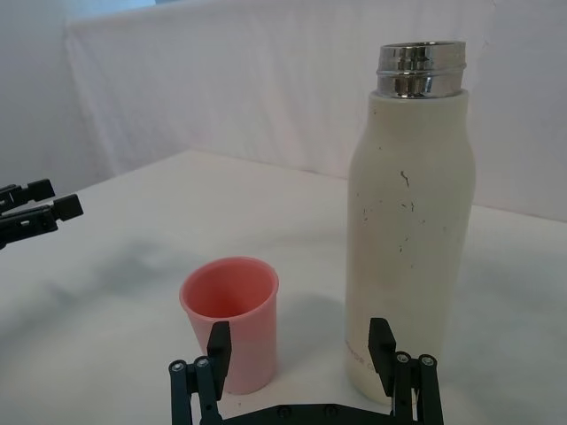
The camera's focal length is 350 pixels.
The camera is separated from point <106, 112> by 97.1 cm.
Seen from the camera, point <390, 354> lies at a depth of 15.1 cm.
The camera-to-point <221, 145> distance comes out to 76.4 cm.
